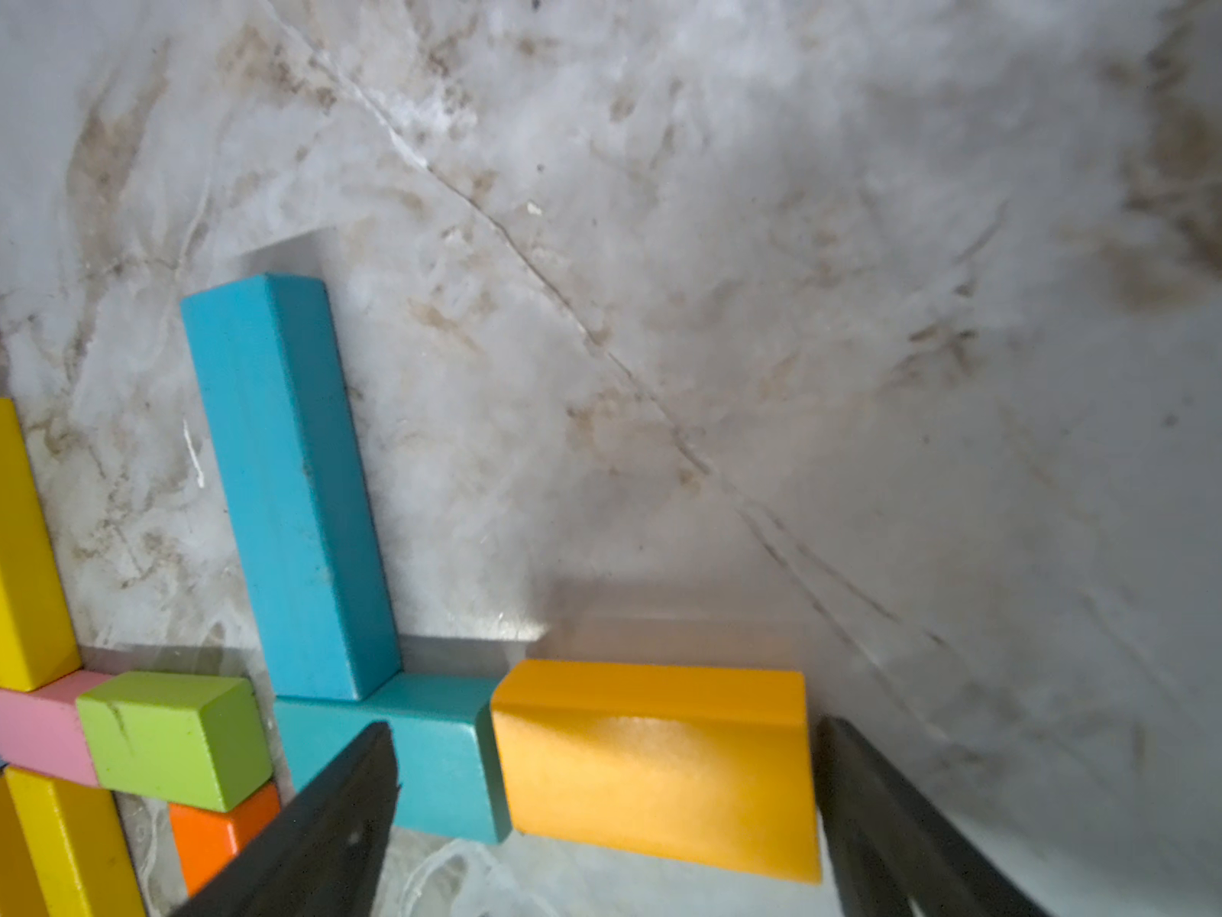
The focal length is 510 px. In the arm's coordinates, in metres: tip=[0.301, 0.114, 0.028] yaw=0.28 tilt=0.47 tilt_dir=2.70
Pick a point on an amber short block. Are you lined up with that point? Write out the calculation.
Amber short block: pixel (652, 759)
Spot straight below the gripper: (612, 748)
Error right in the picture ≈ 0.008 m
Error up in the picture ≈ 0.001 m
Picture right, in the arm's axes = (cos(yaw), sin(yaw)) = (cos(0.28), sin(0.28)) = (0.961, 0.276)
Picture up, in the arm's axes = (-sin(yaw), cos(yaw)) = (-0.276, 0.961)
Move = error right × picture right + error up × picture up = 0.008 × (0.961, 0.276) + 0.001 × (-0.276, 0.961) = (0.007, 0.003) m
Goal = tip + move = (0.301, 0.114) + (0.007, 0.003) = (0.308, 0.117) m
Length of the move = √(0.007² + 0.003²) = 0.008 m
Lined up (within 0.02 m)? 0.008 < 0.02, so yes
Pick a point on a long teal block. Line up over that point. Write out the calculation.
Long teal block: pixel (260, 326)
Spot straight below the gripper: (612, 748)
Error right in the picture ≈ -0.077 m
Error up in the picture ≈ 0.073 m
Picture right, in the arm's axes = (cos(yaw), sin(yaw)) = (cos(0.28), sin(0.28)) = (0.961, 0.276)
Picture up, in the arm's axes = (-sin(yaw), cos(yaw)) = (-0.276, 0.961)
Move = error right × picture right + error up × picture up = -0.077 × (0.961, 0.276) + 0.073 × (-0.276, 0.961) = (-0.094, 0.049) m
Goal = tip + move = (0.301, 0.114) + (-0.094, 0.049) = (0.207, 0.163) m
Length of the move = √((-0.094)² + 0.049²) = 0.106 m
Lined up before moving (within 0.02 m)? 0.106 ≥ 0.02, so no
